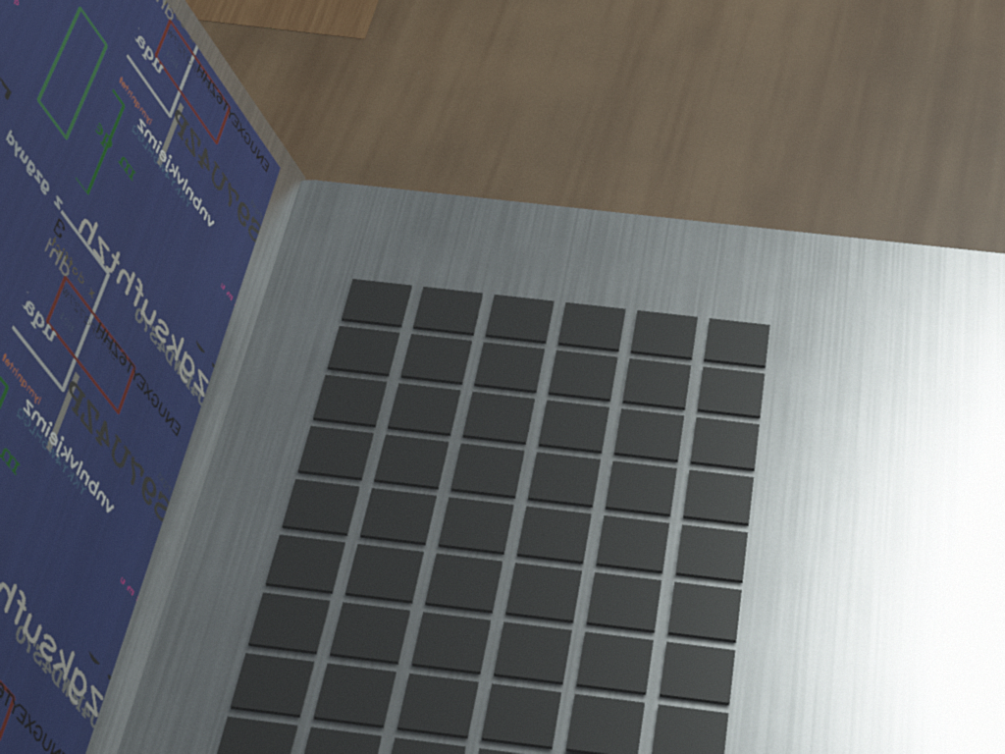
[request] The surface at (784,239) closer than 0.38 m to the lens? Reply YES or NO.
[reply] NO
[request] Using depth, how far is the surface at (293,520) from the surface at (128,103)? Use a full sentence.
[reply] Measured point to point, the surface at (293,520) and the surface at (128,103) are 0.11 m apart.
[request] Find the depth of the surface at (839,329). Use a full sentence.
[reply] Along the camera's viewing axis, the surface at (839,329) is 0.70 m out.
